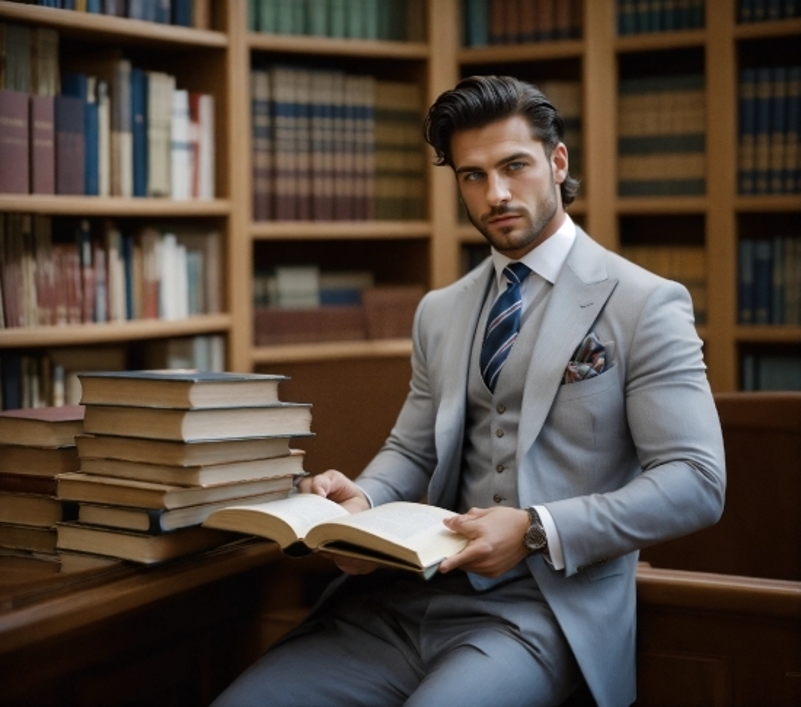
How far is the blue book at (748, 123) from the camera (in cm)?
296.9
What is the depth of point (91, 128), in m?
2.498
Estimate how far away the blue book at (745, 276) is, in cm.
301.4
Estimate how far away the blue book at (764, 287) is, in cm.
300.0
